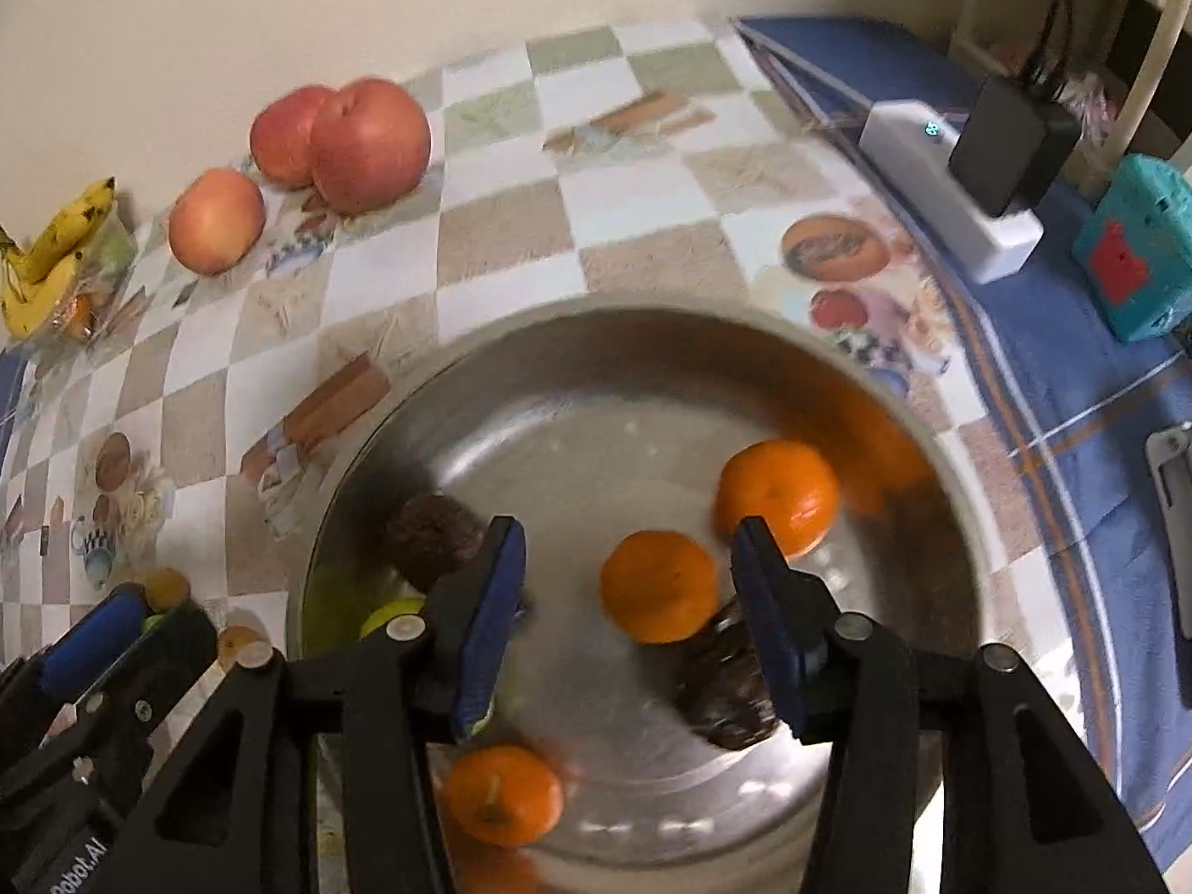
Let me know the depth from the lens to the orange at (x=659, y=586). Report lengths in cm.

Approximately 14.3cm.

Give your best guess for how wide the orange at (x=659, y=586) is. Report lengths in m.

I'd put it at 0.036m.

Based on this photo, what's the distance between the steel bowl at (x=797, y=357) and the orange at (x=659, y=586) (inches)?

It comes to 3.5in.

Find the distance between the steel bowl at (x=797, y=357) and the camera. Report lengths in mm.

Estimated at 172mm.

